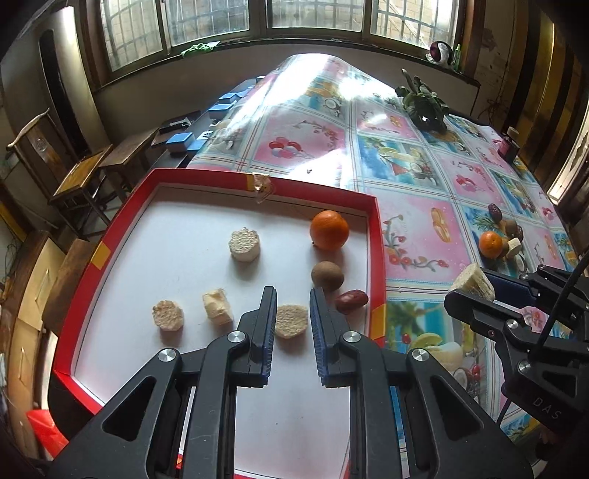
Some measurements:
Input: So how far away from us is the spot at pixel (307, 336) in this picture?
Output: About 15.9 cm.
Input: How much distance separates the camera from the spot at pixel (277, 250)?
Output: About 20.4 cm.
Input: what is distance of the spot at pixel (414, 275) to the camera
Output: About 19.5 cm.
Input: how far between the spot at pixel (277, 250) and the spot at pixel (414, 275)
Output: About 13.5 cm.
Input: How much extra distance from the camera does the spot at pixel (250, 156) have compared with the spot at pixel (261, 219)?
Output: About 6.0 cm.
